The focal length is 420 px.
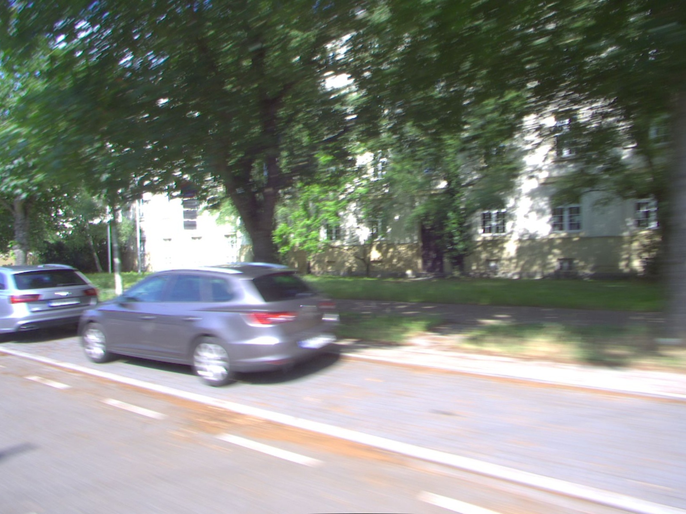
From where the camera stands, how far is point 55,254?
4285 cm

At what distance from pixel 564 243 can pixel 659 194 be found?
674 cm

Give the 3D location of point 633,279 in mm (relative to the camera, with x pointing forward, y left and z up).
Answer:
(21031, -14908, -1099)

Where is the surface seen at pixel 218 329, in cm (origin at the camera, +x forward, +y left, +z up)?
(517, 150, -85)

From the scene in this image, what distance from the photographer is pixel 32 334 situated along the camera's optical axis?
360 inches

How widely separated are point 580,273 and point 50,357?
922 inches

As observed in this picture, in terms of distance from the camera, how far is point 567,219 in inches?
911

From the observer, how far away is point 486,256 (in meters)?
25.2

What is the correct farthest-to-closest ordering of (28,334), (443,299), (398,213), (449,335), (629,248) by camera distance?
(398,213) → (629,248) → (443,299) → (28,334) → (449,335)

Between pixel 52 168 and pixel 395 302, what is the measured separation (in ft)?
28.3

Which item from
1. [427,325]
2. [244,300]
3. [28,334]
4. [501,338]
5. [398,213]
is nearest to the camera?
[244,300]

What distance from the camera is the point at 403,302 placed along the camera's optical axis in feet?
40.3

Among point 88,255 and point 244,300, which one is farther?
point 88,255

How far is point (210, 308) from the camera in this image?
17.3 ft

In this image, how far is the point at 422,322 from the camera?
8583 millimetres

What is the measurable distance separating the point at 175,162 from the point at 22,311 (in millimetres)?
3974

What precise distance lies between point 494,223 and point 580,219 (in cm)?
465

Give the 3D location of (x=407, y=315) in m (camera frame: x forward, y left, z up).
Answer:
(9.23, -1.43, -1.25)

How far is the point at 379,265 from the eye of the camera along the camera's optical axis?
29634 millimetres

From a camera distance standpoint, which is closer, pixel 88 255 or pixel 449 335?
pixel 449 335

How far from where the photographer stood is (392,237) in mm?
29073

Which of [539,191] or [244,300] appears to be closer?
[244,300]

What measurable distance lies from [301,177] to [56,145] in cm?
499
